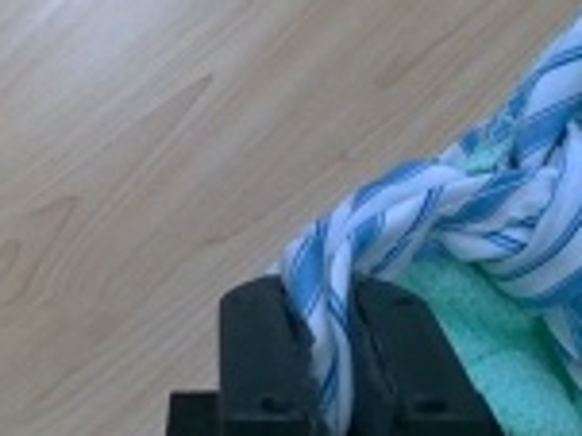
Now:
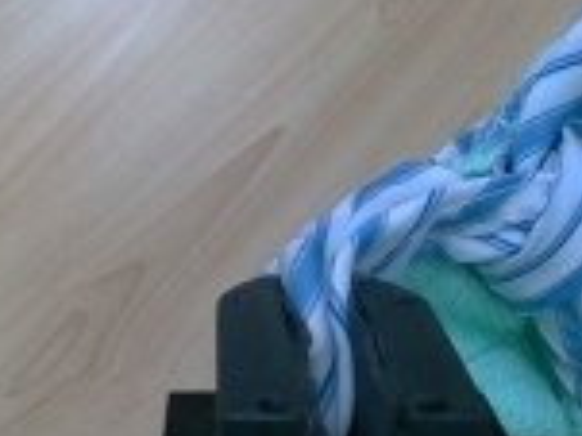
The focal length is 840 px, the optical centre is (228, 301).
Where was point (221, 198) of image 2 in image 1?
[153, 138]
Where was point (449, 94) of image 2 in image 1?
[371, 44]
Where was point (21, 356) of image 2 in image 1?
out of view
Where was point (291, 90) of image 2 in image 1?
[222, 40]
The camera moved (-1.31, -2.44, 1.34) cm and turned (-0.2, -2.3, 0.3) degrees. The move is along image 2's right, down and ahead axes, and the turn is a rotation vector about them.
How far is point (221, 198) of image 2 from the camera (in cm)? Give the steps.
Match in image 1: (153, 138)
Lens distortion: small
With the camera's turn undone = (153, 138) rotated by (0.2, 2.3, -0.3) degrees = (186, 136)
Shift in y = 136 - 198 = -62 px
Pixels from centre = 136 - 301 = -165 px
Depth = (focal length * move down - pixels from centre * move ahead) / shift = (840 * (-2.44) - (-165) * 1.34) / (-62) = (-2049.6 - (-221.1)) / (-62) = -1828.5 / (-62) = 29.5 cm
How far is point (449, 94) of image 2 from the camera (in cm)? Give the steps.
Match in image 1: (371, 44)
Lens distortion: small
With the camera's turn undone = (371, 44) rotated by (0.2, 2.3, -0.3) degrees = (405, 38)
Shift in y = 38 - 94 = -56 px
Pixels from centre = 38 - 301 = -263 px
Depth = (focal length * move down - pixels from centre * move ahead) / shift = (840 * (-2.44) - (-263) * 1.34) / (-56) = (-2049.6 - (-352.42)) / (-56) = -1697.18 / (-56) = 30.3 cm
